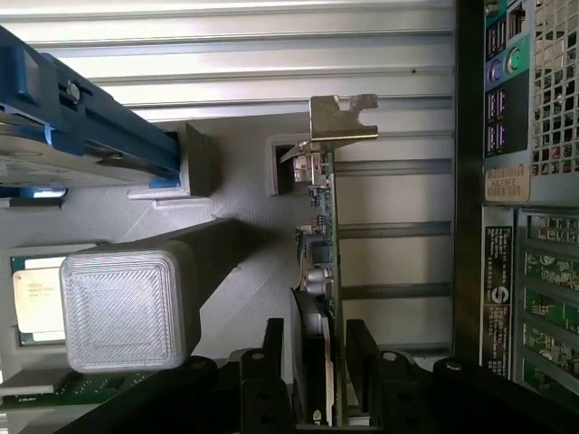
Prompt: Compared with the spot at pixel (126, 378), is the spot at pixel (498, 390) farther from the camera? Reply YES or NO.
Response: NO

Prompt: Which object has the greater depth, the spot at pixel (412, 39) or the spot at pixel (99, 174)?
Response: the spot at pixel (412, 39)

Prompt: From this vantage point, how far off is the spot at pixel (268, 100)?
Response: about 22.1 cm

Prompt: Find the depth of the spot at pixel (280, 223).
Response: about 21.8 cm

